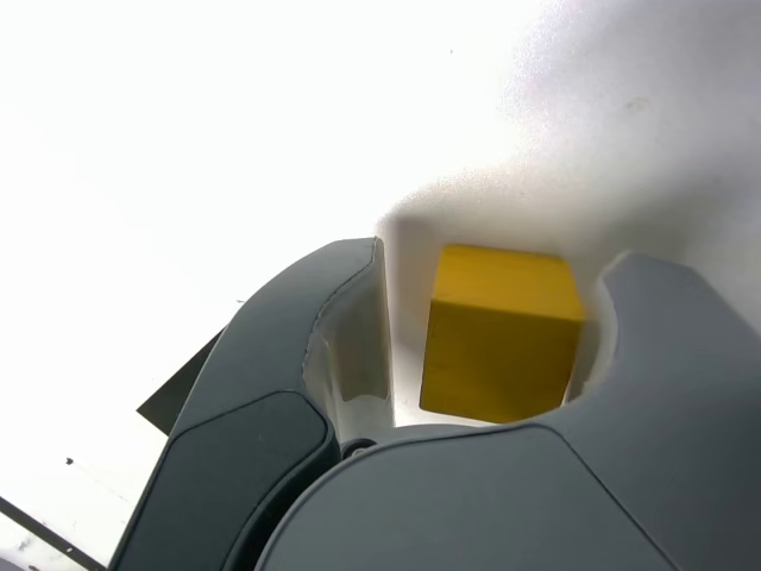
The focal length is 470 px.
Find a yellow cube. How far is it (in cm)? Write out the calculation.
Location: (505, 320)
Edge pixels: (428, 327), (575, 345)
Size in pixels = √((575 - 428)² + (345 - 327)²) = 148 px
Real size ≈ 3.9 cm
Distance from the camera = focal length · real size / size in pixels = 470 · 3.9 / 148 = 12.4 cm
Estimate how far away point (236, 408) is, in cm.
7.3
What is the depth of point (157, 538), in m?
0.06
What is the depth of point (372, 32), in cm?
13.2
